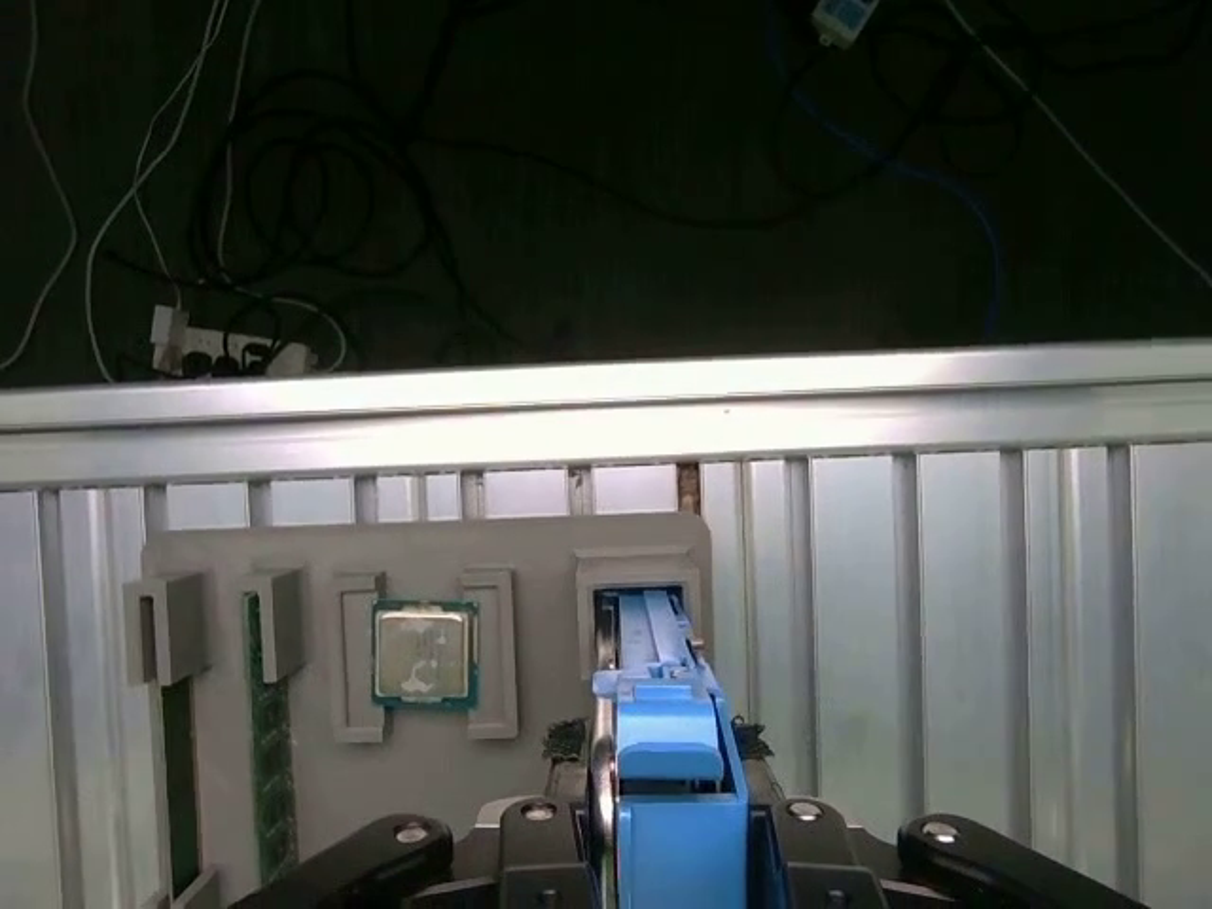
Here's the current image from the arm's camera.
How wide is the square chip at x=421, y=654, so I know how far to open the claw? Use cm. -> 3.6
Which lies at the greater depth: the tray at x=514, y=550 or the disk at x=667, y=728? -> tray
